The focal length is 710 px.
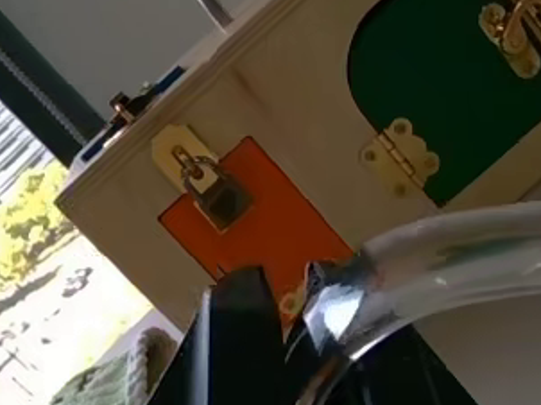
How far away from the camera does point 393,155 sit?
0.26 m

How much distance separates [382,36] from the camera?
257 mm

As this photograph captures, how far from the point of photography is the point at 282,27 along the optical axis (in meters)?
0.25

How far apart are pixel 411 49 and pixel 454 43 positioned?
1.6cm

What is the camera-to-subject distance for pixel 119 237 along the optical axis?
25.0 cm

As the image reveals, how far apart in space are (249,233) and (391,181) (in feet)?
0.18

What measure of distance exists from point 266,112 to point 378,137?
42mm

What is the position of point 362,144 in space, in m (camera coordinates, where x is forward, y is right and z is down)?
(0.260, 0.033, -0.021)

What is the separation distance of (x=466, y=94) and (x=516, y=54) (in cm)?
2.4

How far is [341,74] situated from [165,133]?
66 millimetres

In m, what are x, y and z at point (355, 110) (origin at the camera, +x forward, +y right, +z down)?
(0.258, 0.030, -0.033)

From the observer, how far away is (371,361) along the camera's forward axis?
0.236ft

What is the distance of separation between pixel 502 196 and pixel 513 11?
67 millimetres

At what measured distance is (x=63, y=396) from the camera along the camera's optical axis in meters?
0.37

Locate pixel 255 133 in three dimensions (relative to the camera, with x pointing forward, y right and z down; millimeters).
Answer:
(252, -6, -24)

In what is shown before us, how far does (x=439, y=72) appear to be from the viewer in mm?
262

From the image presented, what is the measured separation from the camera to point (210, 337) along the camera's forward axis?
0.232 ft

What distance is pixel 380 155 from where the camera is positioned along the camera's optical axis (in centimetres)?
26.1
